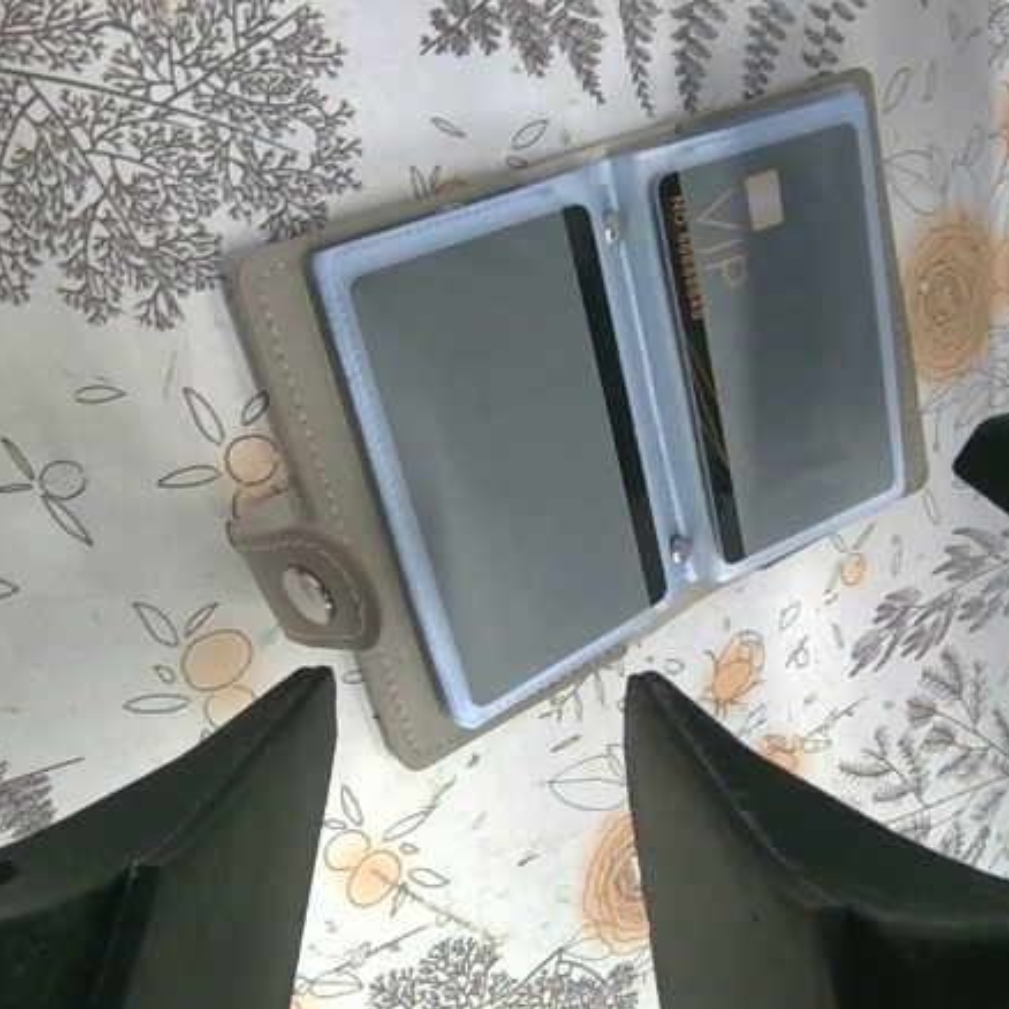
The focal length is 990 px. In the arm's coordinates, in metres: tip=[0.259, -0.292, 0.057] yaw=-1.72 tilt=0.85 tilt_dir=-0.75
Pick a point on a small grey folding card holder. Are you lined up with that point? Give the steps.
Small grey folding card holder: pixel (581, 351)
Where the gripper would land if lowered vertically: (380, 635)
Gap right in the image ≈ 0.045 m
Gap up in the image ≈ 0.050 m
Image right, in the arm's axes = (cos(yaw), sin(yaw)) = (cos(-1.72), sin(-1.72)) = (-0.149, -0.989)
Image up, in the arm's axes = (-sin(yaw), cos(yaw)) = (0.989, -0.149)
Move = gap right × image right + gap up × image up = 0.045 × (-0.149, -0.989) + 0.050 × (0.989, -0.149) = (0.043, -0.052) m
Target = tip + move = (0.259, -0.292) + (0.043, -0.052) = (0.302, -0.344) m
Distance to move = √(0.043² + (-0.052)²) = 0.067 m
Lined up (within 0.02 m)? 0.067 ≥ 0.02, so no
